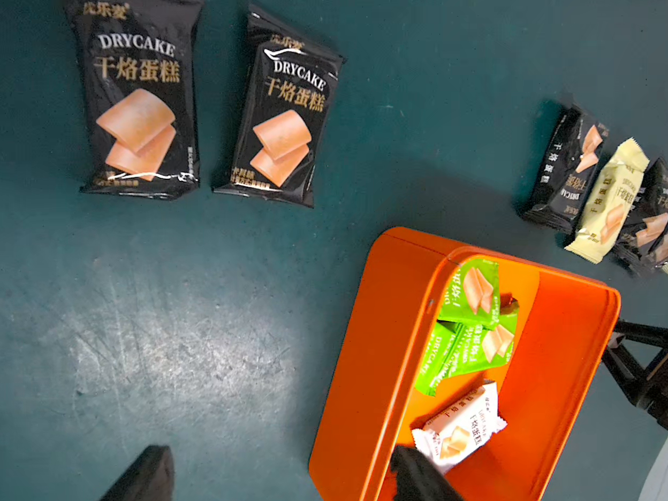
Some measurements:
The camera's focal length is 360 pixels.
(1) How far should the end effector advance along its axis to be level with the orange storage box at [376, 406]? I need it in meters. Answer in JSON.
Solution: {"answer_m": 0.084}
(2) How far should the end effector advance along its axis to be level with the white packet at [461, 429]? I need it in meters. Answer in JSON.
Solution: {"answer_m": 0.135}
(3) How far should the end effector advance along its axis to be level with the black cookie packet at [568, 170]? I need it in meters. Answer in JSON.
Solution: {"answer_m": 0.194}
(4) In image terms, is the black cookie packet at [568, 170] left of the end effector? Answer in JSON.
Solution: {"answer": false}
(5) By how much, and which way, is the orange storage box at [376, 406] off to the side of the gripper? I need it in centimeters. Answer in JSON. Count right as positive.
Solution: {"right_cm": 5.1}
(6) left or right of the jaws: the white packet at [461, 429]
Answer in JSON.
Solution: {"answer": "right"}
